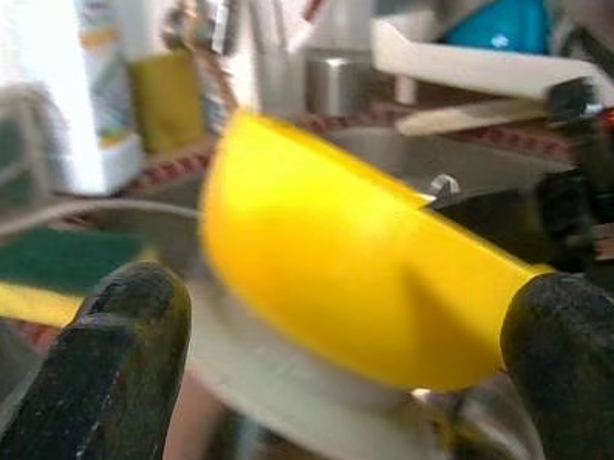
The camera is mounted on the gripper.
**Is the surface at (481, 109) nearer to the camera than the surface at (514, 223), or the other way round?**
the surface at (514, 223)

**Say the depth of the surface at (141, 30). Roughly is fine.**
60 cm

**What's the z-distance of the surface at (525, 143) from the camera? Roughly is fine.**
63 cm

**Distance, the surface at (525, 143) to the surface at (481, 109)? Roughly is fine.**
7 cm

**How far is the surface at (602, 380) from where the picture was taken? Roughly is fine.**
7 cm

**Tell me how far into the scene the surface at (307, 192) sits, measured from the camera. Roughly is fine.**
18 cm

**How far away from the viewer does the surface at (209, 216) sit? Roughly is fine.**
19 cm

